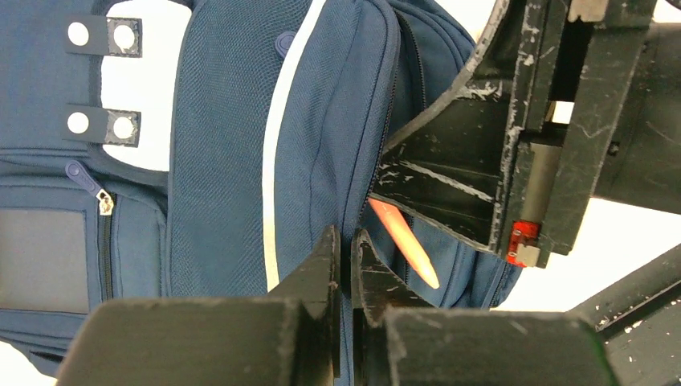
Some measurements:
Question: I want to know how far the spot at pixel x=655, y=247 is from the camera. Give it in centimeters.
Answer: 31.1

Question: Work out which of the spot at pixel x=445, y=136 and the spot at pixel x=445, y=33 is closer to the camera.
Answer: spot at pixel x=445, y=136

Question: Quick sanity check: the spot at pixel x=328, y=285 more than 4 cm out from the camera?
Answer: Yes.

Question: Of the two, the spot at pixel x=640, y=97 and the spot at pixel x=419, y=80, which one is farther back?
Answer: spot at pixel x=419, y=80

Question: Tell me the distance between the spot at pixel x=445, y=33 and the spot at pixel x=419, y=80. Give it in centimeters.
Answer: 3.5

Question: Camera-to-spot at pixel x=177, y=260 range, in centimeters?
Answer: 22.6

Question: What's the 3D distance the spot at pixel x=177, y=260 to the spot at pixel x=445, y=136, in centimeters?
Answer: 18.5

